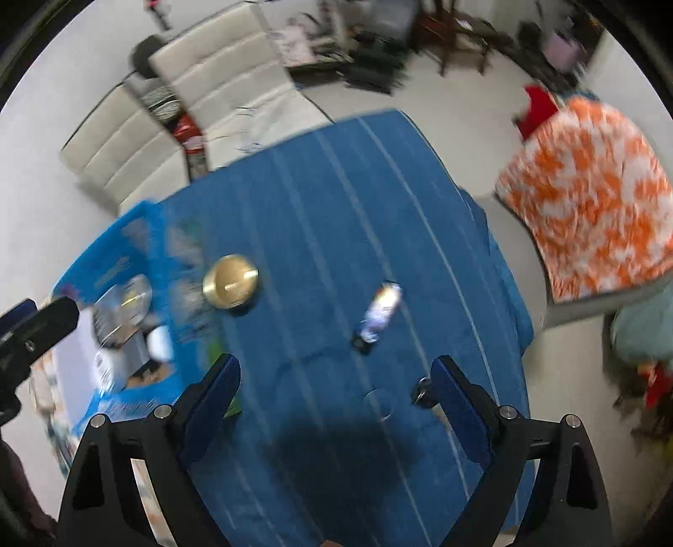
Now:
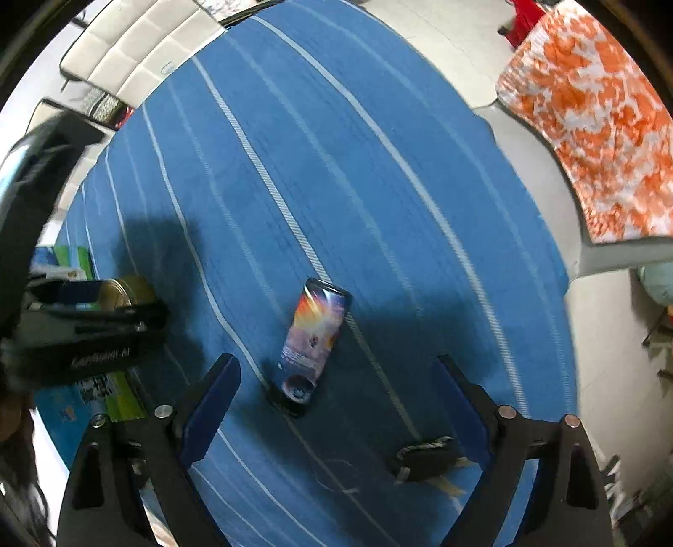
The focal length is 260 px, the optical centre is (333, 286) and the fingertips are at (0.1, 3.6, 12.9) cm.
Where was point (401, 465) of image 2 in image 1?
[420, 391]
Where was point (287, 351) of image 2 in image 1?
[368, 313]
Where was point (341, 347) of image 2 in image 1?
[396, 316]
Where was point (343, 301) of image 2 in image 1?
[402, 290]
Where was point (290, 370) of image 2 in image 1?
[370, 322]
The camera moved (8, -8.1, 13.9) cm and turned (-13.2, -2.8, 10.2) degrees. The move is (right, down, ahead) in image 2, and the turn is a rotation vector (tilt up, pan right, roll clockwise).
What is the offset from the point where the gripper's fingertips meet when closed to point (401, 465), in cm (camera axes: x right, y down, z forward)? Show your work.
Match in image 1: (420, 391)
Lens distortion: too large to triangulate
Estimated depth ≈ 13.2 cm
Right of the camera ≈ 4.3 cm
Down from the camera ≈ 11.3 cm
From the fingertips = (right, down, depth) − fingertips = (4.3, 11.3, 13.2) − (0.1, 3.6, 12.9) = (4.2, 7.7, 0.3) cm
Between the fingers? no
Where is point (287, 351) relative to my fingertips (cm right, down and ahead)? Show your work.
Match in image 1: (368, 313)
Lens distortion: small
With the camera's turn undone = (368, 313) rotated by (13.2, 2.8, -10.2) degrees = (380, 245)
Shift in y = 245 − 351 = -106 px
Pixels from centre = 245 − 286 = -41 px
Depth = (focal length × move down − pixels from centre × move ahead) ÷ shift = (260 × (-8.1) − (-41) × 13.9) ÷ (-106) = (-2106 − (-569.9)) ÷ (-106) = -1536.1 ÷ (-106) = 14.5 cm
Right of the camera ≈ -2.7 cm
Down from the camera ≈ 3.7 cm
From the fingertips = (right, down, depth) − fingertips = (-2.7, 3.7, 14.5) − (0.1, 3.6, 12.9) = (-2.8, 0.1, 1.6) cm
Between the fingers? no
